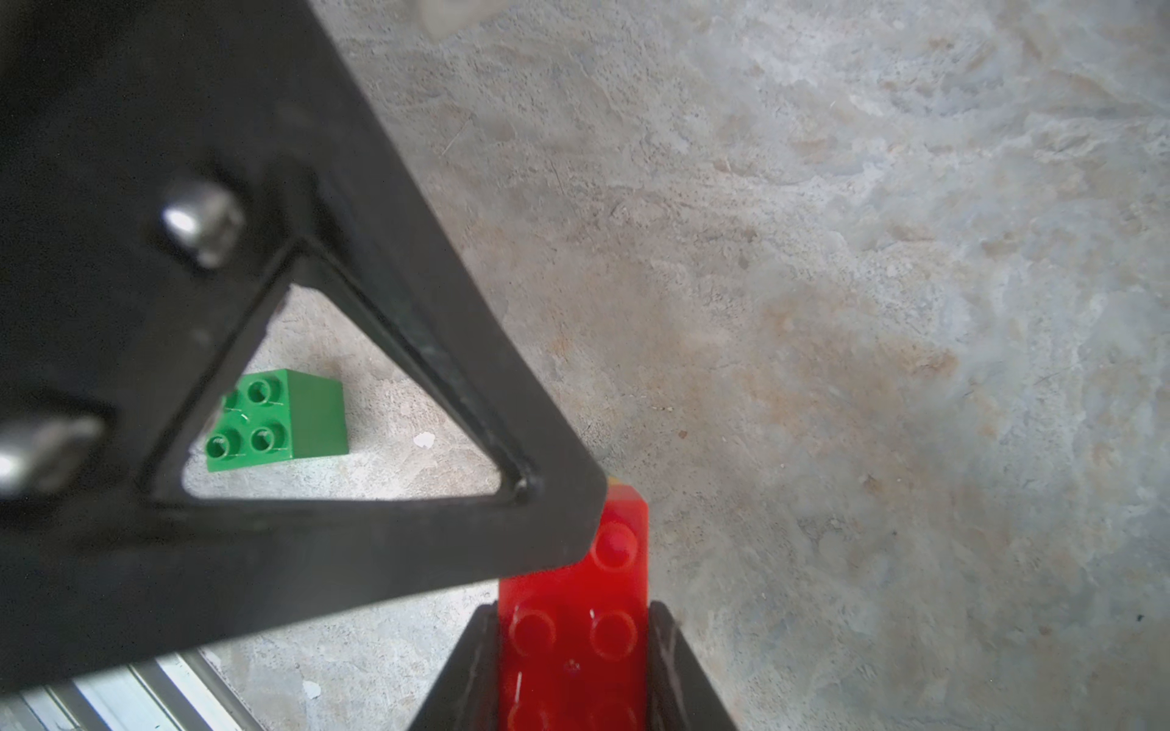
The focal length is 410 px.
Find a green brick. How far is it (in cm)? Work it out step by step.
Position in the image: (282, 420)
Edges: (266, 372), (279, 461)
Size in the image = sqrt((279 - 266)^2 + (461 - 372)^2) = 90 px
True size: about 3.1 cm
Depth = focal length * true size / size in the image = 410 * 3.1 / 90 = 14.1 cm
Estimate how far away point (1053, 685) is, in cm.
18.0
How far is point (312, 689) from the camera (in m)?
0.178
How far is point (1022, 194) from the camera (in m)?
0.204
